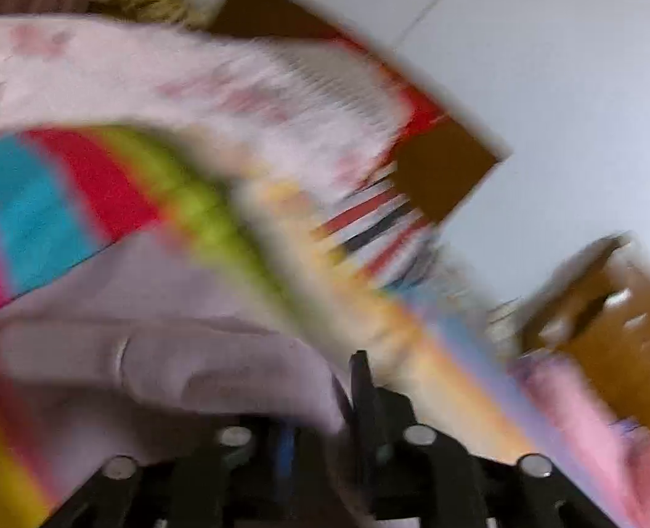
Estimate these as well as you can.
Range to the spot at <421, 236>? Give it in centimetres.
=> 140.4 centimetres.
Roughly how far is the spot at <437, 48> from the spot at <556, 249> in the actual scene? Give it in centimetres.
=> 99.0 centimetres.
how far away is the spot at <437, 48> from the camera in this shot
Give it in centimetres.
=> 134.0 centimetres.
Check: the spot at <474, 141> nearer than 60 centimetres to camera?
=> No.
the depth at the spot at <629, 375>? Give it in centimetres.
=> 126.3 centimetres.
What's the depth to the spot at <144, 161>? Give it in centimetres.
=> 30.9 centimetres.
